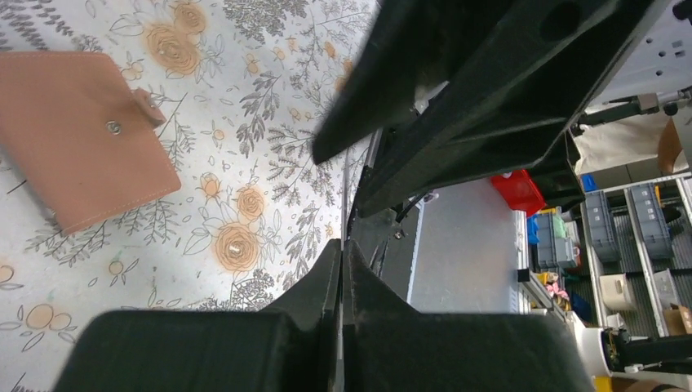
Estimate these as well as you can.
(1) Is it more than 5 in from the camera to the card holder located at (82,139)? (yes/no)
Solution: yes
(2) Give the depth of the surface at (543,288) relative to the camera. Use inches. Reply in plain English.
Solution: The camera sees the surface at (543,288) at a depth of 32.6 in.
(3) Looking from the camera, how much further away is the surface at (606,221) than the surface at (476,24) in inches? Reply in plain English.
Solution: The depth of the surface at (606,221) minus the depth of the surface at (476,24) comes out to 143.3 in.
(4) Which is the closer of the two, the surface at (137,74) or the surface at (30,322)? Reply in plain English.
Solution: Between the surface at (137,74) and the surface at (30,322), the one that comes first in depth is the surface at (30,322).
